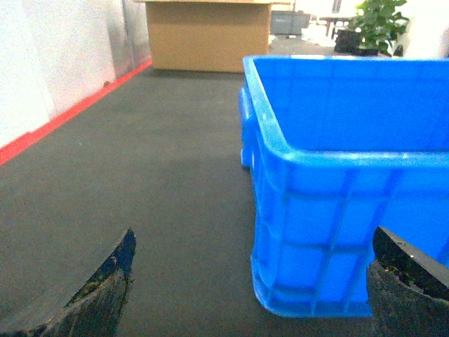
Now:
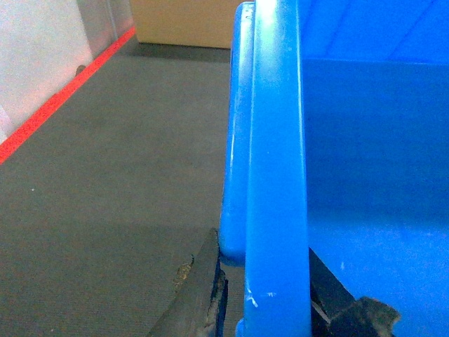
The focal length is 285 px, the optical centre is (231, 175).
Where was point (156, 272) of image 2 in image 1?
[192, 182]
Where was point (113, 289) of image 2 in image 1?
[159, 191]
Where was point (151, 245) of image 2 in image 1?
[185, 170]
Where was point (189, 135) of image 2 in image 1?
[206, 117]
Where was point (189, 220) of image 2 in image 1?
[214, 158]
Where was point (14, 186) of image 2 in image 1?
[65, 142]
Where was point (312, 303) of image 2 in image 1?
on the gripper
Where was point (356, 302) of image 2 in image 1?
on the gripper
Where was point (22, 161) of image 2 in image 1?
[69, 130]
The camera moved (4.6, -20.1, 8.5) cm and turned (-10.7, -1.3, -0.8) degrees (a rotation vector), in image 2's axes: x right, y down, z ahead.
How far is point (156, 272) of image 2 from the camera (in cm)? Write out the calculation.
Same point in image 1: (192, 182)
Lens distortion: small
Without the rotation = (192, 182) rotated by (10.7, 1.3, 0.8) degrees = (198, 128)
Parallax in y = 128 - 272 = -144 px
Pixels from centre = 128 - 175 = -47 px
Depth = (focal length * move down - pixels from centre * move ahead) / parallax = (285 * (-20.1) - (-47) * 8.5) / (-144) = (-5728.5 - (-399.5)) / (-144) = -5329 / (-144) = 37.0 cm
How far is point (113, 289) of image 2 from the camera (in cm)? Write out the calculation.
Same point in image 1: (159, 191)
Lens distortion: small
Without the rotation = (159, 191) rotated by (10.7, 1.3, 0.8) degrees = (166, 137)
Parallax in y = 137 - 289 = -152 px
Pixels from centre = 137 - 175 = -38 px
Depth = (focal length * move down - pixels from centre * move ahead) / parallax = (285 * (-20.1) - (-38) * 8.5) / (-152) = (-5728.5 - (-323)) / (-152) = -5405.5 / (-152) = 35.6 cm
